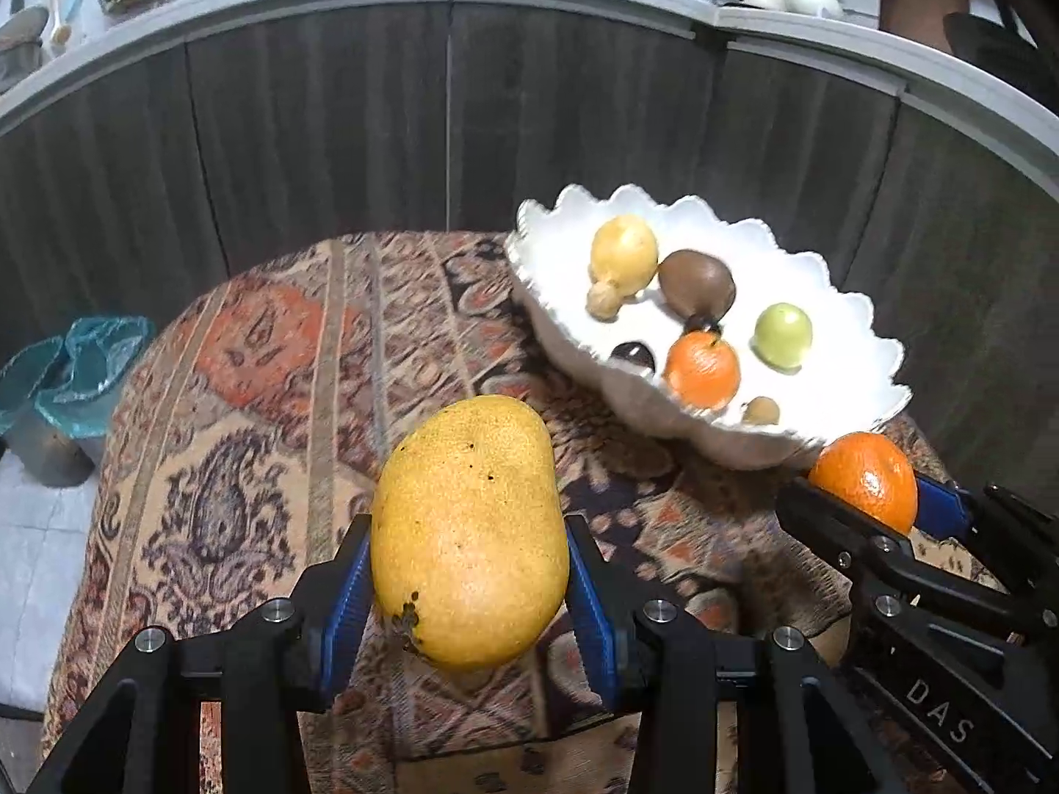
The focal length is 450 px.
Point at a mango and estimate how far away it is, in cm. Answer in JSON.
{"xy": [471, 562], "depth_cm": 8.5}
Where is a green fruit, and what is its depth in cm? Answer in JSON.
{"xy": [781, 344], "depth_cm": 25.5}
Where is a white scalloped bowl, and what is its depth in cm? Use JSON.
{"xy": [841, 390], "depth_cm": 23.2}
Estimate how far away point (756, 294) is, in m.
0.31
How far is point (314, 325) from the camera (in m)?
0.29
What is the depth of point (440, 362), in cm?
27.0
